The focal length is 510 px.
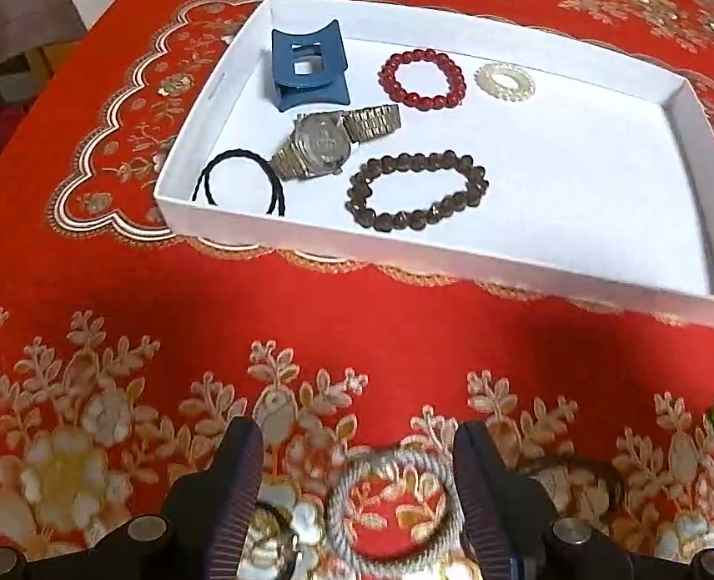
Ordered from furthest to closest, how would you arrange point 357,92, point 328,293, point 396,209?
1. point 357,92
2. point 396,209
3. point 328,293

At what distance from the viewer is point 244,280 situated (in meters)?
0.261

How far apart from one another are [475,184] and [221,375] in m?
0.175

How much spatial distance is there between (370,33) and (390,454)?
30.3cm

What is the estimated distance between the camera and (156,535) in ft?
0.242

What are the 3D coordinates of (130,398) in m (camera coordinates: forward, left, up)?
(0.228, 0.110, -0.052)

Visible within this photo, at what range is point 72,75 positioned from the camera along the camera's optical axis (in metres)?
0.356

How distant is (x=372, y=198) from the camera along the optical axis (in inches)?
11.23

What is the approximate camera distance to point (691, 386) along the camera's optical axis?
0.772 ft

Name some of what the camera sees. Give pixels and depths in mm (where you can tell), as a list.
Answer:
- brown bead bracelet [417, 190]
- watch [334, 143]: 284 mm
- white tray [688, 118]: 319 mm
- red bead bracelet [423, 78]
- black cord [239, 180]
- grey rope ring [392, 514]

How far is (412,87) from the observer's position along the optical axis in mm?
335

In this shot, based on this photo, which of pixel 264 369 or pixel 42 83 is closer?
pixel 264 369

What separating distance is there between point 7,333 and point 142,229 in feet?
0.331

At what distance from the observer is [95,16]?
0.737m

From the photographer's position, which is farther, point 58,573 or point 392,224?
point 392,224

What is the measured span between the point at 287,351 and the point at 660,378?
0.643 feet

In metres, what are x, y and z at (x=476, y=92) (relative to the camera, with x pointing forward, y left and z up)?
(0.337, -0.084, 0.140)

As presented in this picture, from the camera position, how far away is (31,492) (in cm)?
20.1
